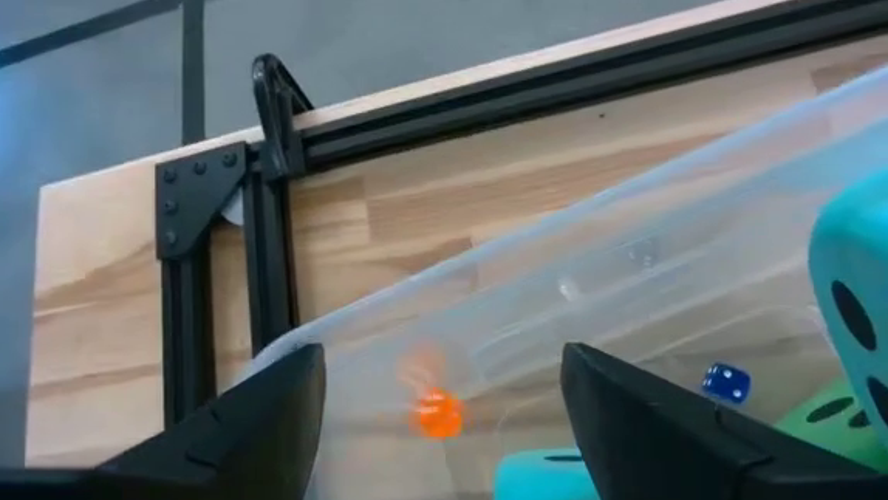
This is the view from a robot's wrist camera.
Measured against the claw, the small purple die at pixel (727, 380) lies right.
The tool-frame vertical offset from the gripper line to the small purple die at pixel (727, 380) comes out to 6 cm down.
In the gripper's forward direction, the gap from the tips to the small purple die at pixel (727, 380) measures 9 cm.
